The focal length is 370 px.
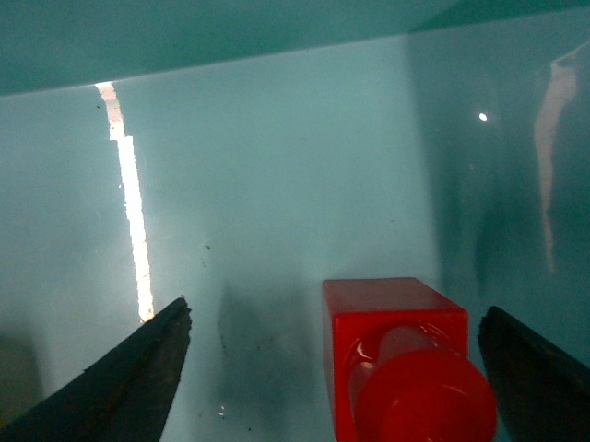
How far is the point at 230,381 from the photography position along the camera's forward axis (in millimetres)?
122

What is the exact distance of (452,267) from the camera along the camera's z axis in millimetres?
120

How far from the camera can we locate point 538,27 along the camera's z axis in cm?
11.6

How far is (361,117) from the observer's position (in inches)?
4.62

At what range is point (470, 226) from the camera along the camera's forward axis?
0.12m

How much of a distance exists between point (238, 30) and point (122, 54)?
34 millimetres

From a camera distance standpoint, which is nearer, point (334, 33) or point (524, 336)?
point (524, 336)

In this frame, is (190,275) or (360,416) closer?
(360,416)

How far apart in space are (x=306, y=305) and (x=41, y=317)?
8.6 cm

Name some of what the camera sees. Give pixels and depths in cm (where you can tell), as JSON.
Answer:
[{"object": "red block", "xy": [397, 354]}, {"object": "blue box", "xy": [277, 184], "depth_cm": 11.8}]

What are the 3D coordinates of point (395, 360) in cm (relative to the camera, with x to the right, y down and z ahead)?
(1.7, 2.4, 6.7)

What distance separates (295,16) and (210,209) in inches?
2.42

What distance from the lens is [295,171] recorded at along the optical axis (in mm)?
118

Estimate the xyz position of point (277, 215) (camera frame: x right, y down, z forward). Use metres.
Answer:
(-0.008, -0.005, 0.119)

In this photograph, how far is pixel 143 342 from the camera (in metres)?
0.08

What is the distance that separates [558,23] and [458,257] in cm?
8.0

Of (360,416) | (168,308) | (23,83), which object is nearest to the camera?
(360,416)

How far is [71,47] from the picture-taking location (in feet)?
0.32
